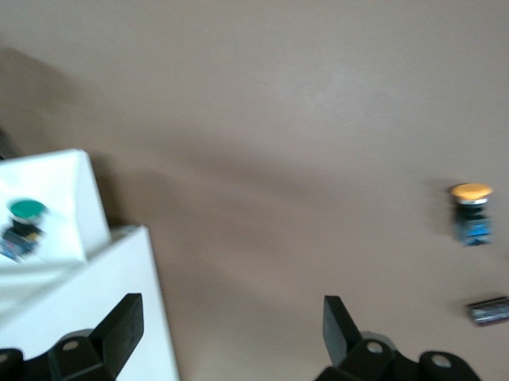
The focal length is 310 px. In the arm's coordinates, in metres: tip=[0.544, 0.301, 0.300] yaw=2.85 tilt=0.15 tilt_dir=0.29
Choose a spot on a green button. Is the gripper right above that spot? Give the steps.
Green button: pixel (25, 208)
Spot straight below the gripper: (272, 191)
Error right in the image ≈ -0.313 m
Error up in the image ≈ -0.004 m
Image right, in the arm's axes = (cos(yaw), sin(yaw)) = (cos(2.85), sin(2.85)) = (-0.958, 0.287)
Image up, in the arm's axes = (-sin(yaw), cos(yaw)) = (-0.287, -0.958)
Move = error right · image right + error up · image up = -0.313 · (-0.958, 0.287) + (-0.004) · (-0.287, -0.958) = (0.301, -0.086) m
Goal = tip + move = (0.544, 0.301) + (0.301, -0.086) = (0.845, 0.215) m
Distance to move = √(0.301² + (-0.086)²) = 0.313 m
Lined up (within 0.02 m)? 0.313 ≥ 0.02, so no
